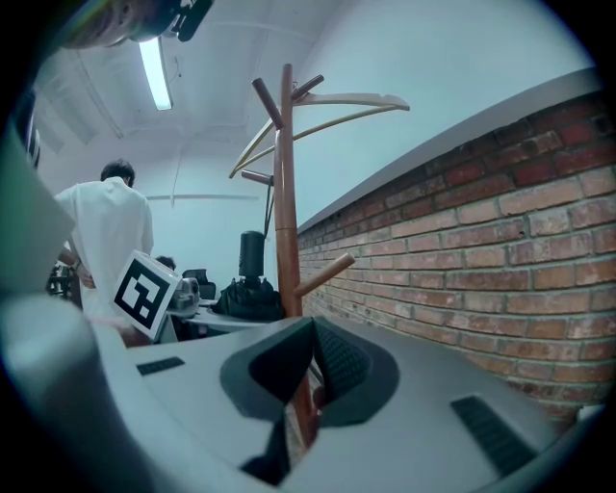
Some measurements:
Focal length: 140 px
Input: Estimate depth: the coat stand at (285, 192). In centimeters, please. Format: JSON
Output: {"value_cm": 20.7}
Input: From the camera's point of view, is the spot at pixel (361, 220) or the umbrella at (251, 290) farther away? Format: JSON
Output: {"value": "spot at pixel (361, 220)"}
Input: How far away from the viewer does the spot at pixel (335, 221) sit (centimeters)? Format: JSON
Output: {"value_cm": 86.8}
